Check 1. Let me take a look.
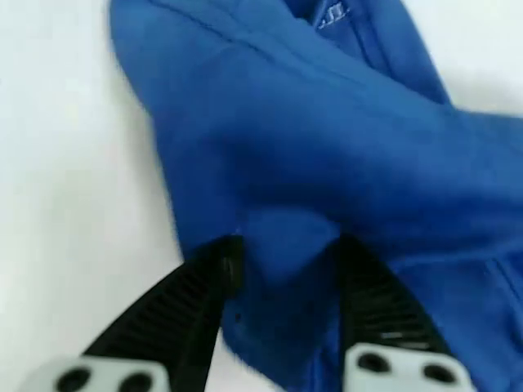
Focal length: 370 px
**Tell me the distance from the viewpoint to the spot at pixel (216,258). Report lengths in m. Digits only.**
0.119

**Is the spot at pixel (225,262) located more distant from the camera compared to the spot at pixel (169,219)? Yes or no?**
No.

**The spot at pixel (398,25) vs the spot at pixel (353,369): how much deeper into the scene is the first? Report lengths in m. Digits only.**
0.050

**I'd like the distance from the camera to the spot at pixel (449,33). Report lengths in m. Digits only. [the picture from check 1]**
0.121

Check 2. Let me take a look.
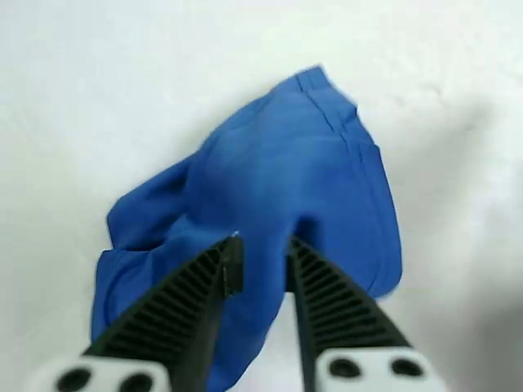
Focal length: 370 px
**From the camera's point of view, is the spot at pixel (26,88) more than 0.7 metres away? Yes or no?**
No.

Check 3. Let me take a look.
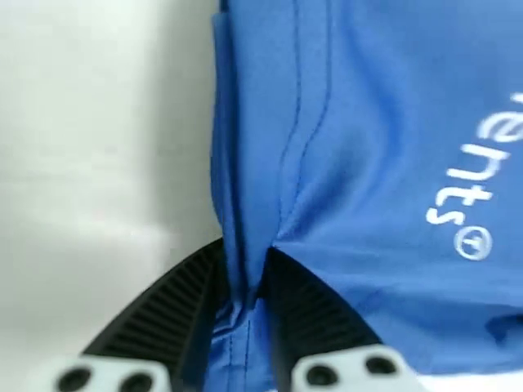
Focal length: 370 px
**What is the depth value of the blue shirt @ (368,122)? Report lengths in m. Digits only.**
0.125

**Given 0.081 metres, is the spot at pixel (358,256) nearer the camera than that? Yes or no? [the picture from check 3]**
No.

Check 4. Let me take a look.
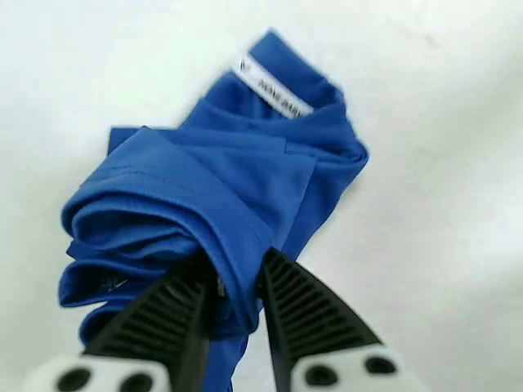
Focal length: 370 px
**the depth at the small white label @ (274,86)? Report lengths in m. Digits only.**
0.193

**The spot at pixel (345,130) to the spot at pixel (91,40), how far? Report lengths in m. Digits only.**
0.144

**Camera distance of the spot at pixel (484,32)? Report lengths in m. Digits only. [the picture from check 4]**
0.182

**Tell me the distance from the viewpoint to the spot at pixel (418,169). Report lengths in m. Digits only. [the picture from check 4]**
0.205

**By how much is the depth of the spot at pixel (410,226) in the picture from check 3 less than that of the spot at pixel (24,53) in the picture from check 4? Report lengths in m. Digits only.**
0.061

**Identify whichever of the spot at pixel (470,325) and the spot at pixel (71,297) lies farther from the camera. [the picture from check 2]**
spot at pixel (71,297)

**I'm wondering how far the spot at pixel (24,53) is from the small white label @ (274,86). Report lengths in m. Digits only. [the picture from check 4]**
0.141

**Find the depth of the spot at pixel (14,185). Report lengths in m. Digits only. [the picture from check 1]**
0.176

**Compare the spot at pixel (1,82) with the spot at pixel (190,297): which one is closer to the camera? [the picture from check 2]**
spot at pixel (190,297)

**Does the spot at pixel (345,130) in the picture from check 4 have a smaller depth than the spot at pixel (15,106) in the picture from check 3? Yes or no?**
No.

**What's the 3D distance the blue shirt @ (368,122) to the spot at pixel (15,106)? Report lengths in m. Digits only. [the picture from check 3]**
0.114

